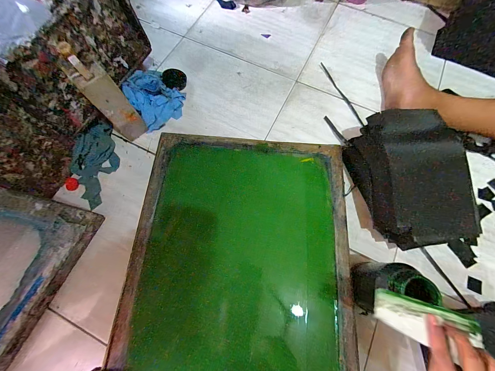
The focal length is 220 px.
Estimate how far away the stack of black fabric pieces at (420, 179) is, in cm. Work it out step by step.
Edge pixels: (394, 109), (421, 247)
Real size ≈ 31.0 cm
Apparent size = √((421 - 394)² + (247 - 109)²) = 141 px
Depth = focal length × real size / apparent size = 220 × 31.0 / 141 = 48.4 cm
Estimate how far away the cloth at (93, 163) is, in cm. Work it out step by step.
Edge pixels: (101, 120), (91, 210)
Real size ≈ 22.2 cm
Apparent size = √((101 - 91)² + (210 - 120)²) = 91 px
Depth = focal length × real size / apparent size = 220 × 22.2 / 91 = 53.7 cm
